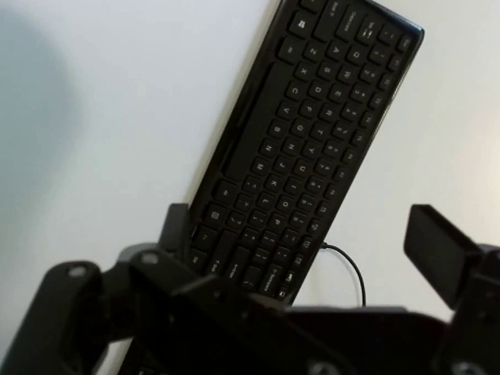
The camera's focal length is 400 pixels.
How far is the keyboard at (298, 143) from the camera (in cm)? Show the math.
Real size ≈ 13.5 cm
Edges: (233, 110), (356, 172)
Size in pixels = √((356 - 233)² + (172 - 110)²) = 138 px
Distance = focal length × real size / size in pixels = 400 × 13.5 / 138 = 39.1 cm
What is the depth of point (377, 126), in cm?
38.9
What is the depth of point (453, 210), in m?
0.452
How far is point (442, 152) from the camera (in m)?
0.432
